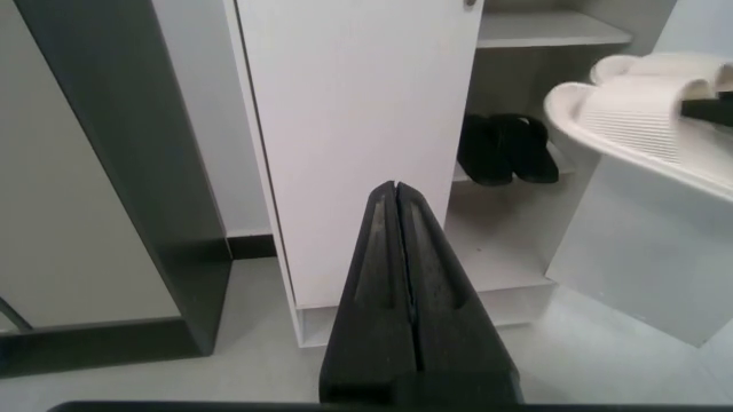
- the point at 61,57–the black slippers at pixel 507,145 distance: 57.5 cm
- the point at 349,39–the point at 143,244 distance: 37.9 cm
- the point at 212,82–the point at 189,271 distance: 32.5 cm
- the point at 36,335–the point at 569,76 distance: 94.7 cm
- depth to the black slippers at pixel 507,145: 59.9 cm
